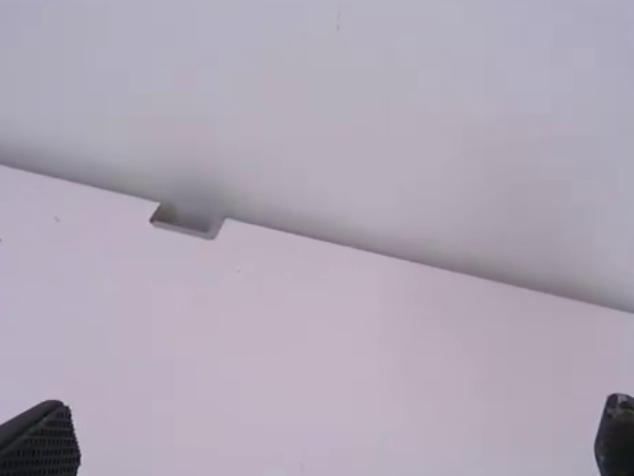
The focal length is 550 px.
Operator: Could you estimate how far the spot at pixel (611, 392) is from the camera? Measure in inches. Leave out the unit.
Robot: 16.5
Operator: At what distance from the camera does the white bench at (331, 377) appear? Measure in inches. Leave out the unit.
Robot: 16.1
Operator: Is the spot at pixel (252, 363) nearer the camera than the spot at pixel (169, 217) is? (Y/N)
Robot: Y
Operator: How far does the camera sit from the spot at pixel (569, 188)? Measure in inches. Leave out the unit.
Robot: 16.9
